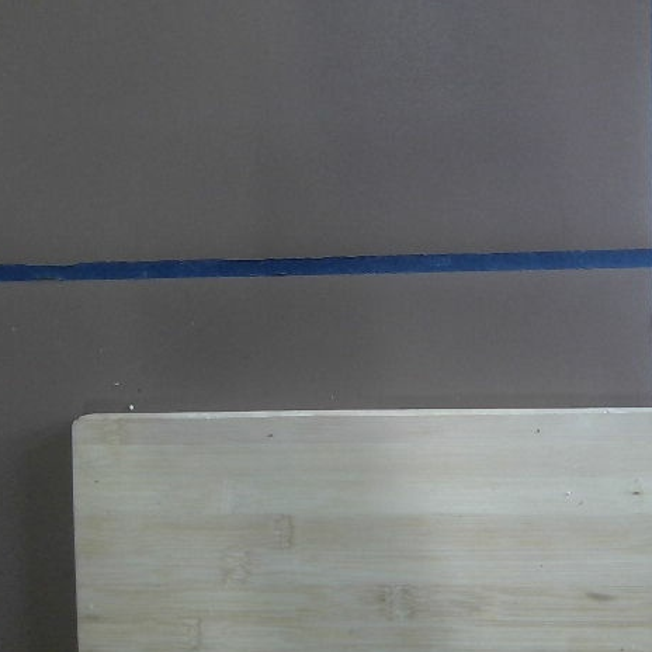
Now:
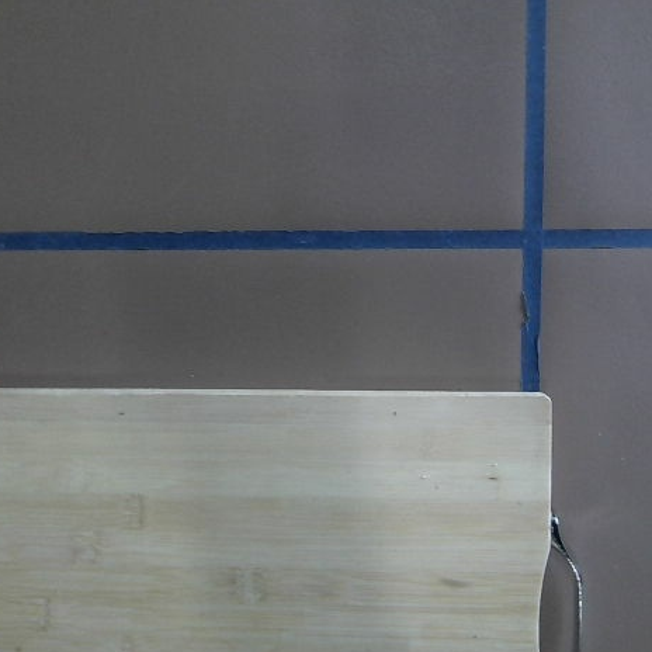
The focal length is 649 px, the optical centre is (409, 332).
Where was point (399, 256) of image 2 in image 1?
[534, 277]
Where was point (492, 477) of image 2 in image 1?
[636, 491]
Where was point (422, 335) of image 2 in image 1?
[557, 353]
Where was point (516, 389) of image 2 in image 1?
out of view
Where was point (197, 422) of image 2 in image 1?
[344, 442]
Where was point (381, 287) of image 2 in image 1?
[516, 307]
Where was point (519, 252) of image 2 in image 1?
[650, 270]
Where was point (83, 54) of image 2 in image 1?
[223, 89]
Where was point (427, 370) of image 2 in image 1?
[564, 387]
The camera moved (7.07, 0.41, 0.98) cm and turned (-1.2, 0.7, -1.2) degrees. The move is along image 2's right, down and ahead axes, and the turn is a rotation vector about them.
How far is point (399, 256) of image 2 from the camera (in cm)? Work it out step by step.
Same point in image 1: (534, 277)
Lens distortion: small
Corrected for the turn = (534, 277) rotated by (1.2, -0.7, 1.2) degrees = (527, 266)
Disparity in x = 527 - 399 = 128 px
Pixels from centre = 527 - 409 = 118 px
Depth = (focal length * move right - pixels from centre * move ahead) / disparity = (649 * 7.07 - 118 * 0.98) / 128 = (4588.43 - 115.64) / 128 = 4472.79 / 128 = 34.9 cm
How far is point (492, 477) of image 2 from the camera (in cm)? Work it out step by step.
Same point in image 1: (636, 491)
Lens distortion: small
Corrected for the turn = (636, 491) rotated by (1.2, -0.7, 1.2) degrees = (623, 481)
Disparity in x = 623 - 492 = 131 px
Pixels from centre = 623 - 409 = 214 px
Depth = (focal length * move right - pixels from centre * move ahead) / disparity = (649 * 7.07 - 214 * 0.98) / 131 = (4588.43 - 209.72) / 131 = 4378.71 / 131 = 33.4 cm
